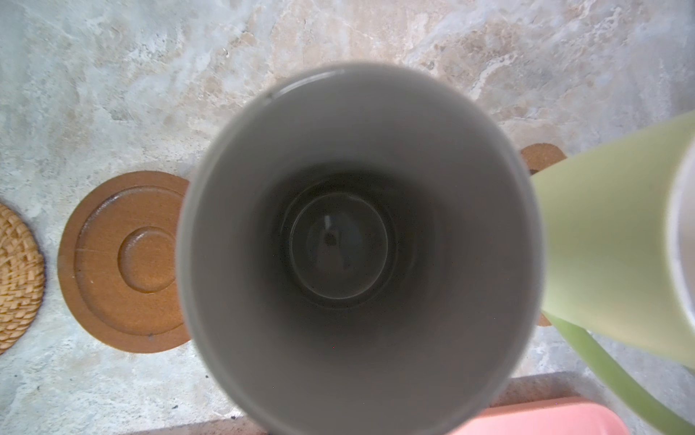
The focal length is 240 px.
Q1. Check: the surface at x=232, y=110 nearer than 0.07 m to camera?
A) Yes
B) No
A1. B

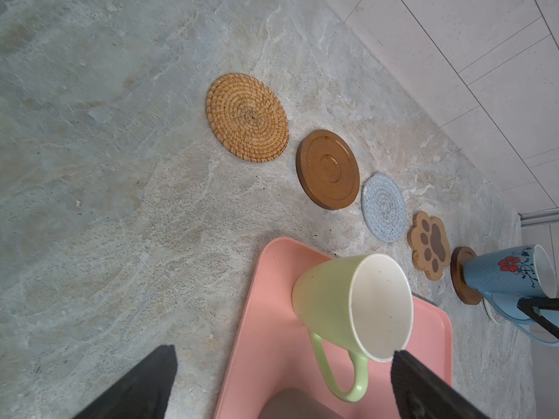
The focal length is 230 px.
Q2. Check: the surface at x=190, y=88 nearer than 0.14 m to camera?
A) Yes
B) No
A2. B

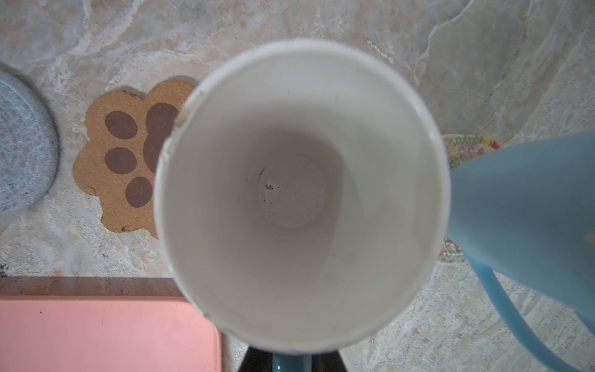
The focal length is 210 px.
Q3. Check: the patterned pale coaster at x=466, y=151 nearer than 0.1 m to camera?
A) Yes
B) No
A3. B

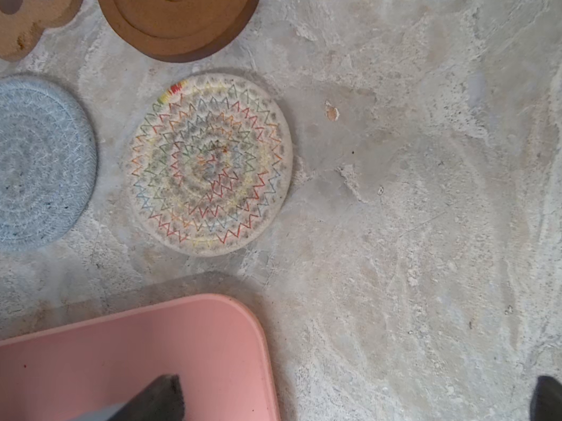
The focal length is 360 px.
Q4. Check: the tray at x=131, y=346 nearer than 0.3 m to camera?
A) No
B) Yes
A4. B

